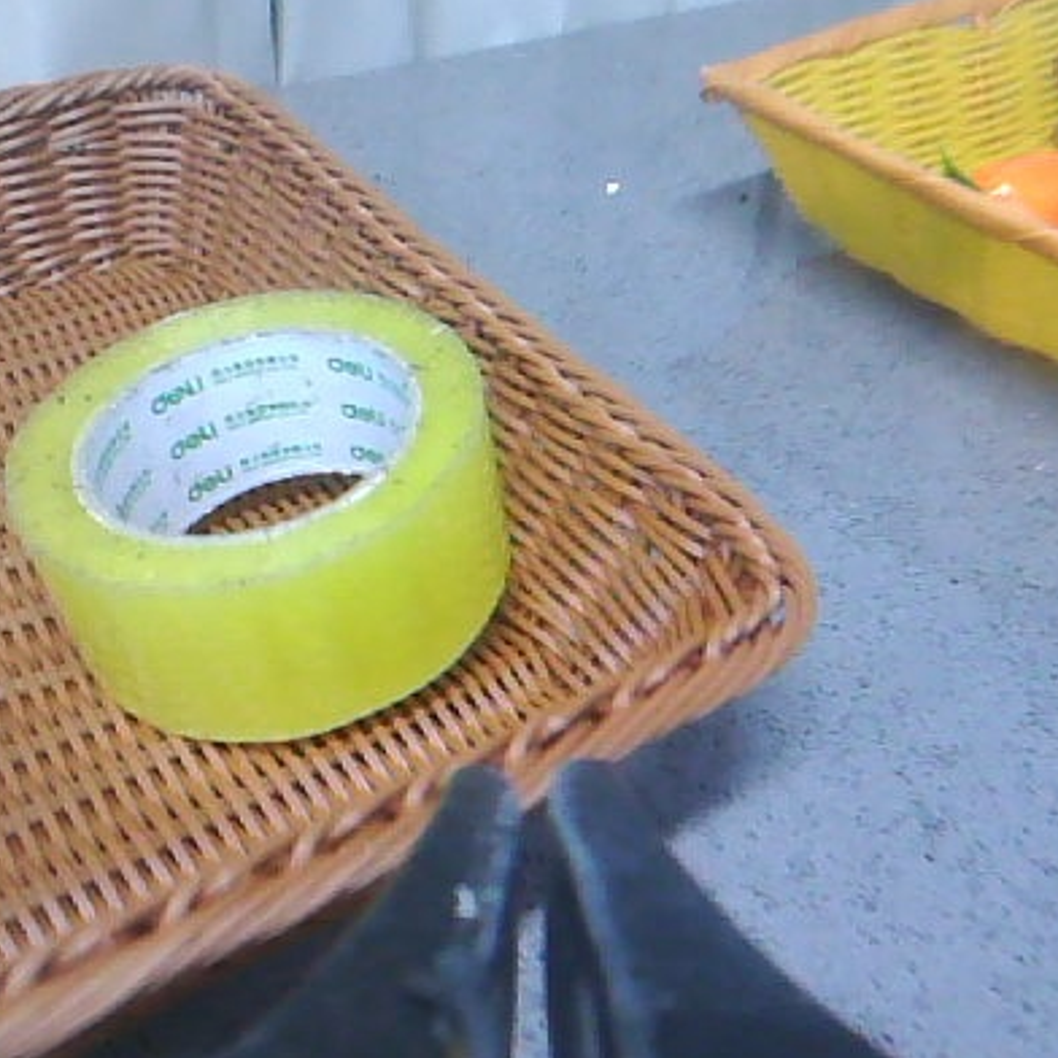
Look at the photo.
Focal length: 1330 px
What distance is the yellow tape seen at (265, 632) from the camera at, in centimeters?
27.4 centimeters

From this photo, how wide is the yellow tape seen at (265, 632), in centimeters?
10.1 centimeters

